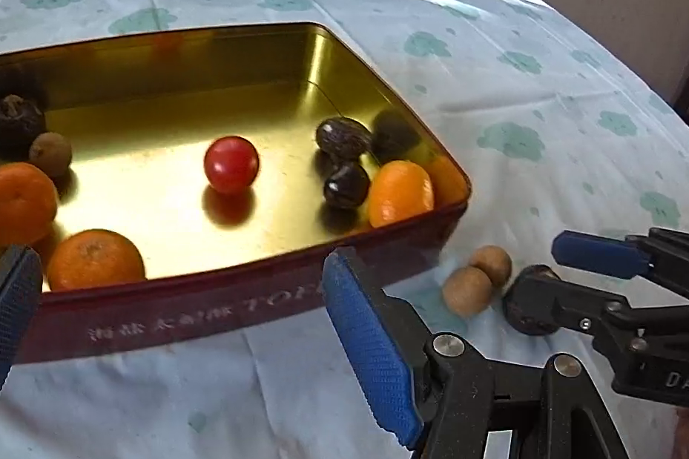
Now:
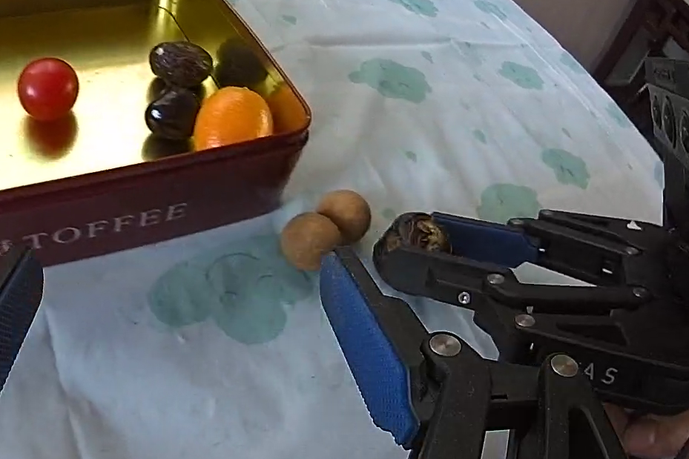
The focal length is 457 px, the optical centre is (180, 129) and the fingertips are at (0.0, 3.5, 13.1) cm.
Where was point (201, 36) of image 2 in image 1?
[353, 110]
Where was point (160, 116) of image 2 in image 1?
[337, 188]
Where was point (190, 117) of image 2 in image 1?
[362, 188]
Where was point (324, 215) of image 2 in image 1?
[478, 268]
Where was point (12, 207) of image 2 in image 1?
[237, 279]
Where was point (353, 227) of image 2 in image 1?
[499, 276]
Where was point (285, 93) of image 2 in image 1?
[443, 164]
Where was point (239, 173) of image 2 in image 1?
[412, 238]
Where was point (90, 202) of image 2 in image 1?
[303, 270]
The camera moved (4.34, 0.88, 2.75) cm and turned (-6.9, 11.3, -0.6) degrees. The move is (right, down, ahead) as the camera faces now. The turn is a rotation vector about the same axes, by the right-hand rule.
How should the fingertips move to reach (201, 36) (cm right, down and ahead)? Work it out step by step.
Match in image 1: (353, 110)
Lens distortion: too large to triangulate
Depth ≈ 26.4 cm
Right of the camera = (x − centre x) × depth ÷ focal length = (201 − 180) × 26.4 ÷ 457 = 1.2 cm
Down from the camera = (y − centre y) × depth ÷ focal length = (36 − 129) × 26.4 ÷ 457 = -5.4 cm
From the fingertips = (right, down, depth) − fingertips = (1.2, -5.4, 26.4) − (0.0, 3.5, 13.1) = (1.2, -8.9, 13.3) cm
Between the fingers? no
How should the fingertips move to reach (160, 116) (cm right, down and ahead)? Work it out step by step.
Match in image 1: (337, 188)
Lens distortion: too large to triangulate
Depth ≈ 20.9 cm
Right of the camera = (x − centre x) × depth ÷ focal length = (160 − 180) × 20.9 ÷ 457 = -0.9 cm
Down from the camera = (y − centre y) × depth ÷ focal length = (116 − 129) × 20.9 ÷ 457 = -0.6 cm
From the fingertips = (right, down, depth) − fingertips = (-0.9, -0.6, 20.9) − (0.0, 3.5, 13.1) = (-0.9, -4.1, 7.8) cm
Between the fingers? no
